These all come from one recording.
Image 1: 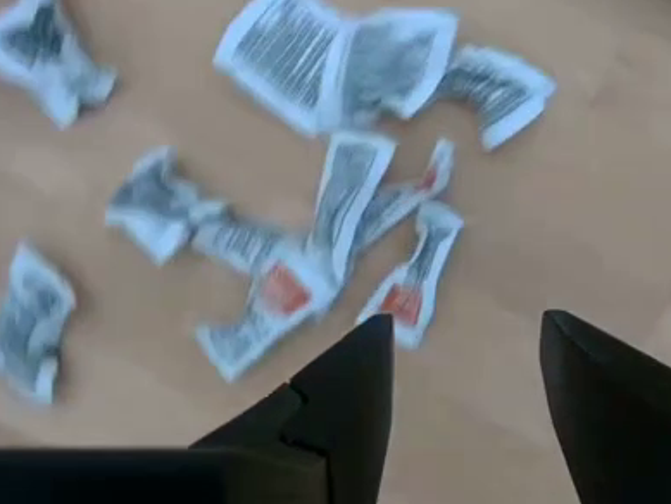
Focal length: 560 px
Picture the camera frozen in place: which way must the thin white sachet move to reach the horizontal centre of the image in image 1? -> Right.
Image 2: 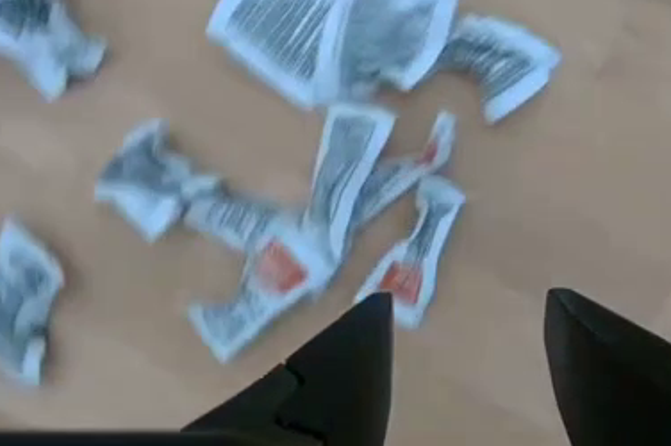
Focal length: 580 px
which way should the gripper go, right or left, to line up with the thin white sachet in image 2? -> Left.
